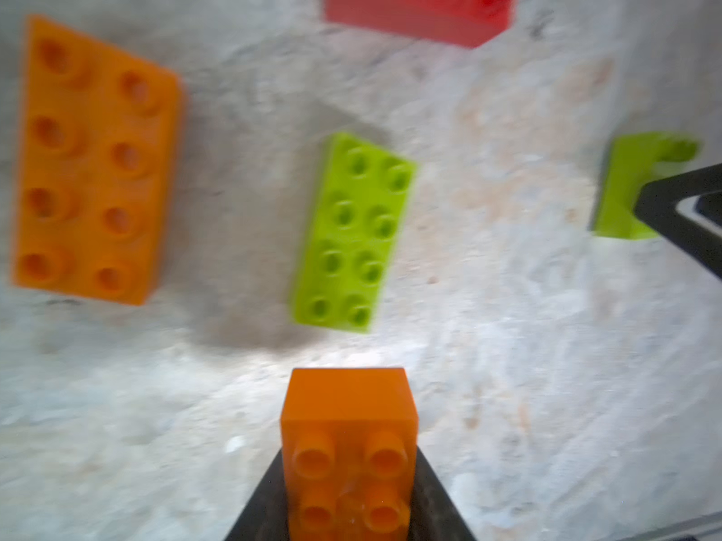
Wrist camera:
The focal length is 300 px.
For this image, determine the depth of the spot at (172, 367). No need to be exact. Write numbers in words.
Eleven centimetres
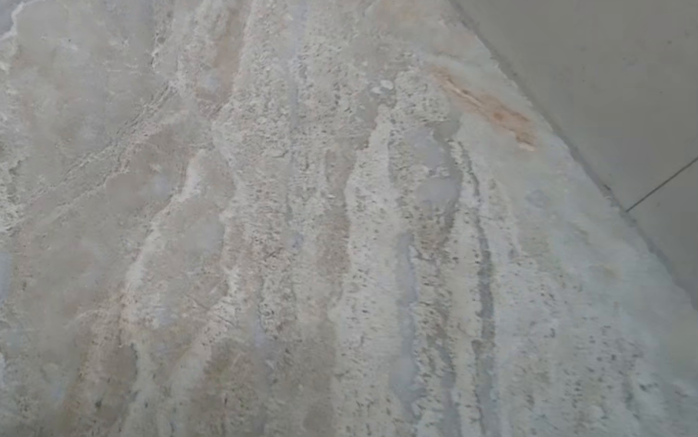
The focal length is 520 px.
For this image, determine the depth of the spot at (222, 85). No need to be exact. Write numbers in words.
Twenty-three centimetres
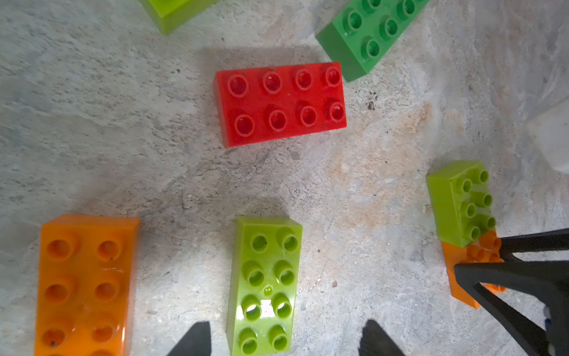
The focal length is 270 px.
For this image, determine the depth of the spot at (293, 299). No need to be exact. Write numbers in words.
Thirteen centimetres
